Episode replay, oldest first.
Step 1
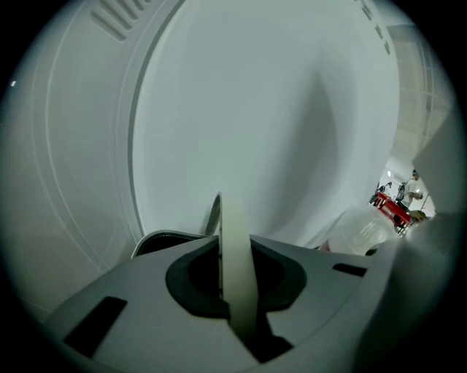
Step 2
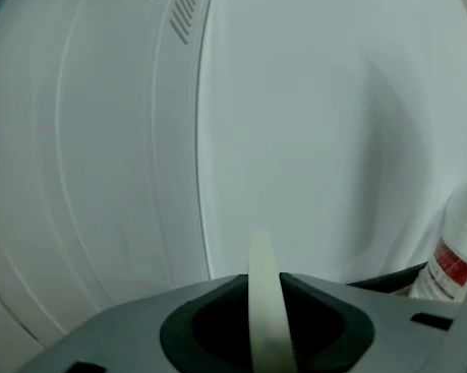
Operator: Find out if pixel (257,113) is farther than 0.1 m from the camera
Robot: yes
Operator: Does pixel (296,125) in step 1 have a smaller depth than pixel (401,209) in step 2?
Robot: yes
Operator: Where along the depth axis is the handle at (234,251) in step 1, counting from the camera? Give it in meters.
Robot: 0.081
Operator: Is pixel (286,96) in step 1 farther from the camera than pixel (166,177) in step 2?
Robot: no
